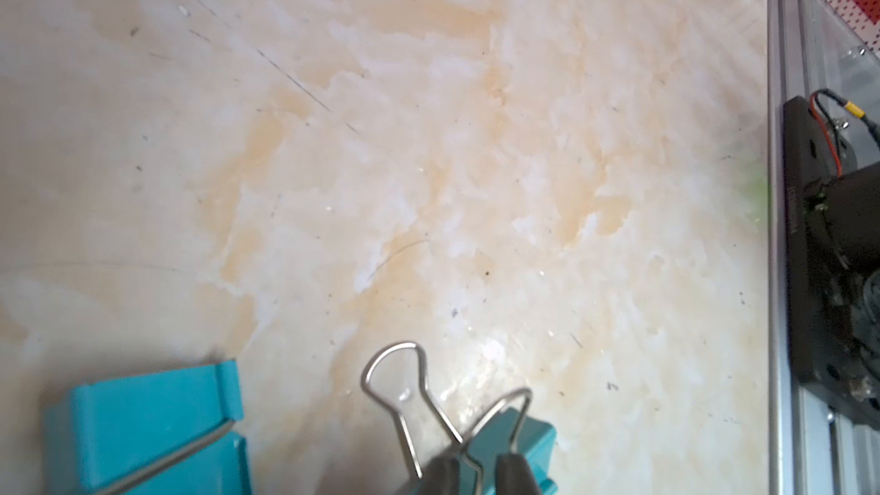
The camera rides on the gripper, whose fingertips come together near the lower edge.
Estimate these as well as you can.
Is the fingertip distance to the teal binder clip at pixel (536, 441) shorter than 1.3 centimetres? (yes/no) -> no
